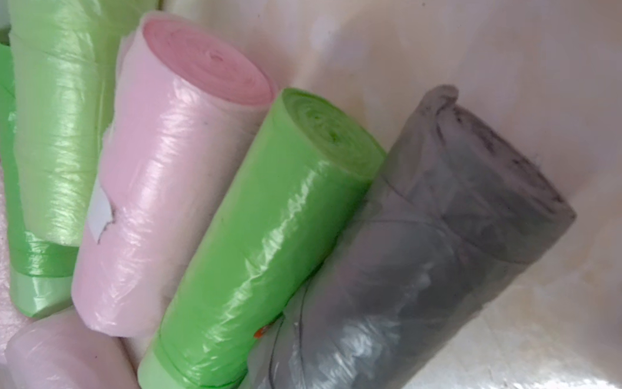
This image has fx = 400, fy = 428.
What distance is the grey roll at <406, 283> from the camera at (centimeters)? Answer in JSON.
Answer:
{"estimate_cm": 10.4}
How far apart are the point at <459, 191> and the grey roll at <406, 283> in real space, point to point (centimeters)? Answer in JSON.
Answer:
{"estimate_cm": 2.8}
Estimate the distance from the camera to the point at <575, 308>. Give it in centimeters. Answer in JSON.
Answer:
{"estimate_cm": 10.9}
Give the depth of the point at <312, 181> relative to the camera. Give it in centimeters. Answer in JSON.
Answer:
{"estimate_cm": 12.1}
